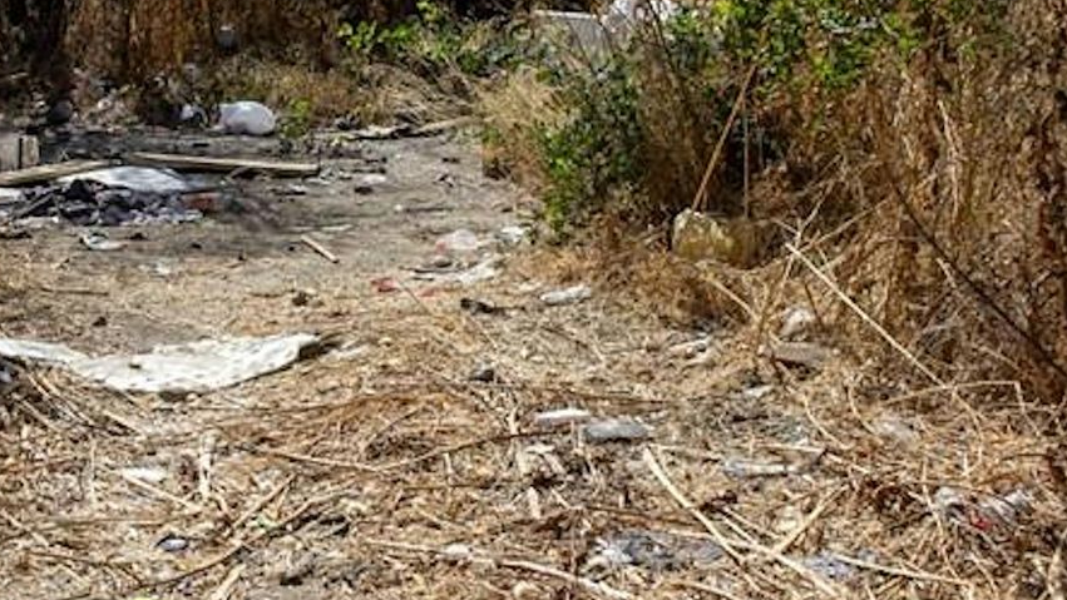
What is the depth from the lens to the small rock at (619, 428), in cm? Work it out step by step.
Edges: (580, 431), (650, 429)
Real size across the line of sight: about 15.3 cm
Size in the image = sqrt((650 - 580)^2 + (431 - 429)^2) = 70 px
Focal length: about 1620 px
Distance = focal length * real size / size in the image = 1620 * 15.3 / 70 = 354.1 cm
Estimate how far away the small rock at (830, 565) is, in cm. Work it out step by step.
Edges: (809, 555), (848, 581)
Real size across the line of sight: about 8.3 cm
Size in the image = sqrt((848 - 809)^2 + (581 - 555)^2) = 47 px
Distance = focal length * real size / size in the image = 1620 * 8.3 / 47 = 286.1 cm
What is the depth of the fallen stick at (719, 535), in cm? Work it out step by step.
Edges: (641, 448), (838, 597)
Real size across the line of sight: about 45.4 cm
Size in the image = sqrt((838 - 641)^2 + (597 - 448)^2) = 247 px
Distance = focal length * real size / size in the image = 1620 * 45.4 / 247 = 297.8 cm
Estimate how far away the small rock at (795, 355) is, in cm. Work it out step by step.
Edges: (769, 351), (829, 357)
Real size across the line of sight: about 14.3 cm
Size in the image = sqrt((829 - 769)^2 + (357 - 351)^2) = 60 px
Distance = focal length * real size / size in the image = 1620 * 14.3 / 60 = 386.1 cm
